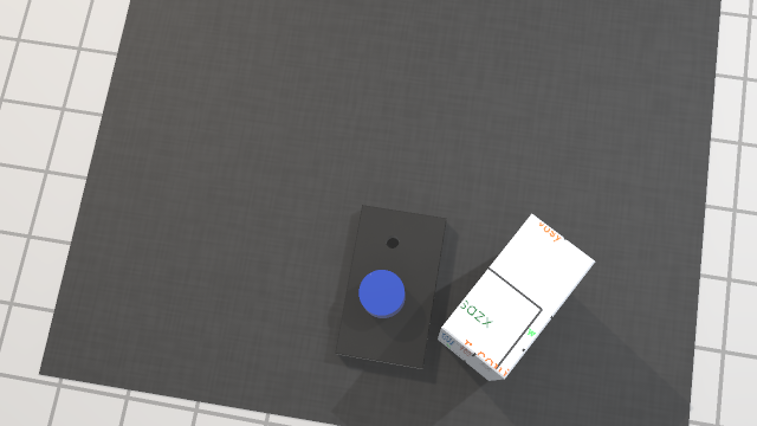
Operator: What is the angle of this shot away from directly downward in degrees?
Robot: Approx. 13°
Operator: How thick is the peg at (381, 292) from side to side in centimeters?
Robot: Approx. 2 centimetres
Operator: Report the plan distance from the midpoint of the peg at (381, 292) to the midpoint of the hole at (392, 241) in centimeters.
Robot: Approx. 3 centimetres
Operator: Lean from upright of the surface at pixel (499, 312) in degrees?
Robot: Approx. 90°
